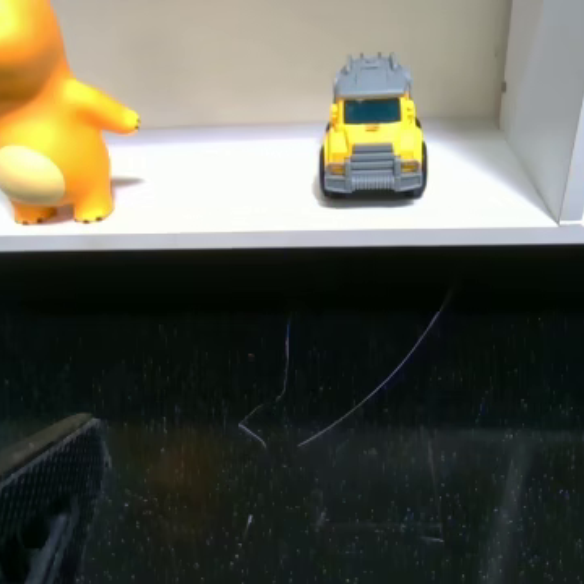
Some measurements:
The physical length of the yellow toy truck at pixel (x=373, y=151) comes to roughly 8.4 cm.
